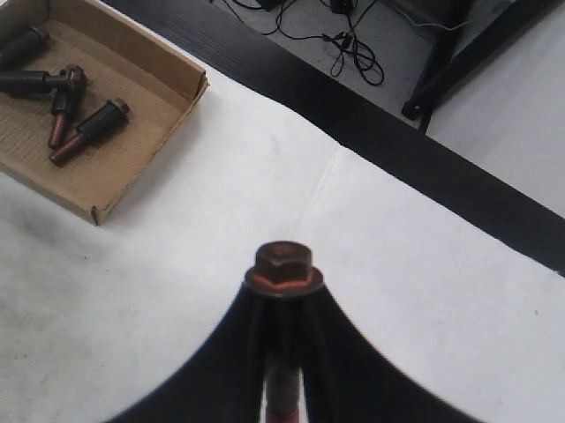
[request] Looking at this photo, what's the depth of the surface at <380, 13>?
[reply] 167.4 cm
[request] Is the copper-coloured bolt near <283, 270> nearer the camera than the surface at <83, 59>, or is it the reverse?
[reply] The copper-coloured bolt near <283, 270>
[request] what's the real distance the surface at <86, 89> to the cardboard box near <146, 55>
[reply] 5.9 cm
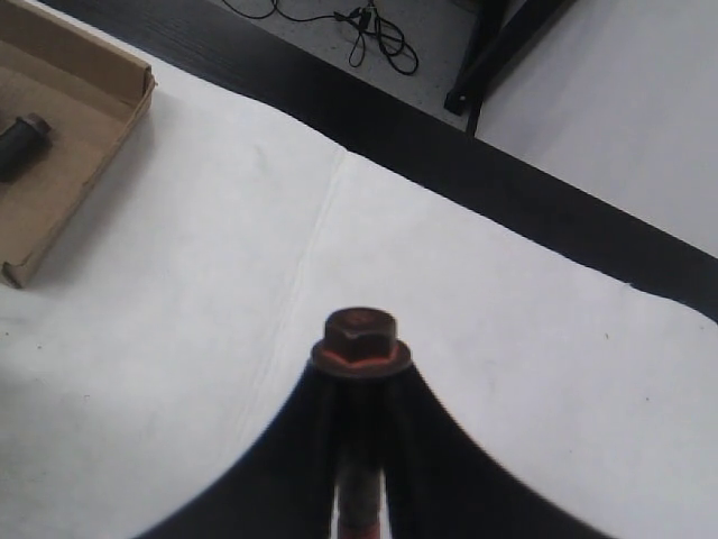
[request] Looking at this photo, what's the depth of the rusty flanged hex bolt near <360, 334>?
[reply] 10.9 cm
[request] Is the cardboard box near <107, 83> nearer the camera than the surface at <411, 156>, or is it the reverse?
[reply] The cardboard box near <107, 83>
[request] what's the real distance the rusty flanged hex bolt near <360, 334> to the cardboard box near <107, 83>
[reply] 33.1 cm
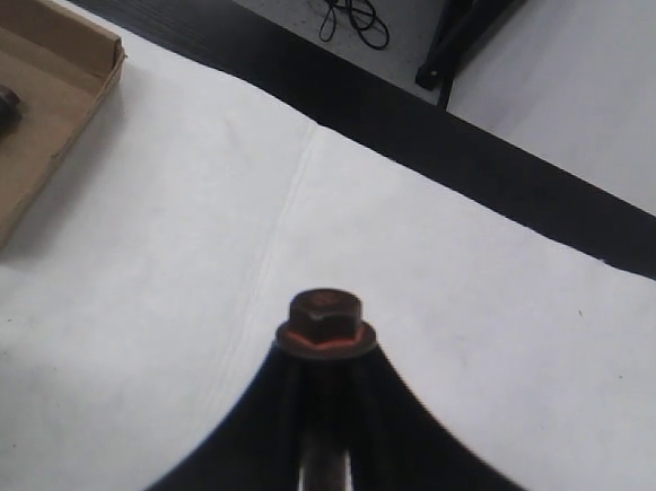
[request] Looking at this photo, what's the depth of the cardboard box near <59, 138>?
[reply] 34.9 cm
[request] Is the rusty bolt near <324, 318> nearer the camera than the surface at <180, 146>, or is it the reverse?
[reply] The rusty bolt near <324, 318>
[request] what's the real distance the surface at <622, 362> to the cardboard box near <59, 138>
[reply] 44.6 cm
